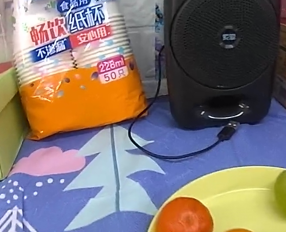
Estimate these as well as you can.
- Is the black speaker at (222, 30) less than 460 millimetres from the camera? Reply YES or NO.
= YES.
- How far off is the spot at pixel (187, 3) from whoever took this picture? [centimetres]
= 31.3
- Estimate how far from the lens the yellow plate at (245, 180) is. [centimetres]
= 27.5
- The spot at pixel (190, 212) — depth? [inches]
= 8.7
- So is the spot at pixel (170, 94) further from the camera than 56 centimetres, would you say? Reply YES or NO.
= NO.
